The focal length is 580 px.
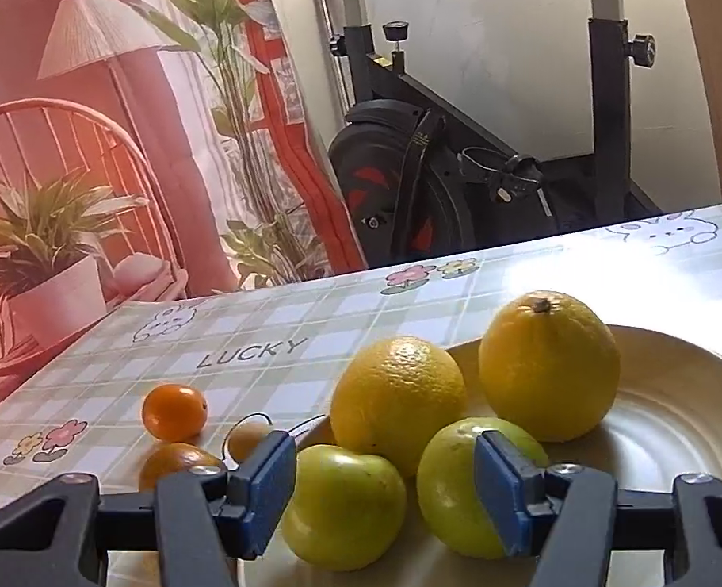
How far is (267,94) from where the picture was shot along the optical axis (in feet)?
3.668

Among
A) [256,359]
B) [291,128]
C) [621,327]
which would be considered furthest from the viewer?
[291,128]

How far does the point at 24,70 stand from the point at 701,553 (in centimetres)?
85.7

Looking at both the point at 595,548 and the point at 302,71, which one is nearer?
the point at 595,548

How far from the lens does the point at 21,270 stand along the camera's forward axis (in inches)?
26.57

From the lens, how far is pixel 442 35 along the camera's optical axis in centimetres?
132.7

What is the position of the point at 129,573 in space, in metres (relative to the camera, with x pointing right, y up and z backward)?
(-0.108, -0.129, -0.239)

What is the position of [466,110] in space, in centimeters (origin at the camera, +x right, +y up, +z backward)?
(25.5, 44.4, -138.2)

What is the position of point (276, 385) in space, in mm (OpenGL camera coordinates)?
(-53, -57, -369)

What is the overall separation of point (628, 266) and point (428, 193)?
88.4cm

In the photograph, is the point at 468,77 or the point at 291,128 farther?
the point at 468,77

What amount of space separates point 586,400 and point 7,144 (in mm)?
749

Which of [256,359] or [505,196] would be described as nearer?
[256,359]

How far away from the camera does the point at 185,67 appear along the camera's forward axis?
89.9cm

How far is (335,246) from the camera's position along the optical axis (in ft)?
4.093

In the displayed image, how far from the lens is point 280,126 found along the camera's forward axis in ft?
3.785

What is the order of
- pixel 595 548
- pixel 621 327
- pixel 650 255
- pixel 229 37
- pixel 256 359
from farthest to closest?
pixel 229 37
pixel 256 359
pixel 650 255
pixel 621 327
pixel 595 548

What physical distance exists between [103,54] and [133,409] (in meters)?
0.601

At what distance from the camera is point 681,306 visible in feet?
0.941

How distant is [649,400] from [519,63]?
3.894 feet

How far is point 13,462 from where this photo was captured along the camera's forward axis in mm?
382

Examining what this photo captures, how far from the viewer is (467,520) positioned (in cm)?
16.7

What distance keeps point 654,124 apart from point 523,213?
372 mm
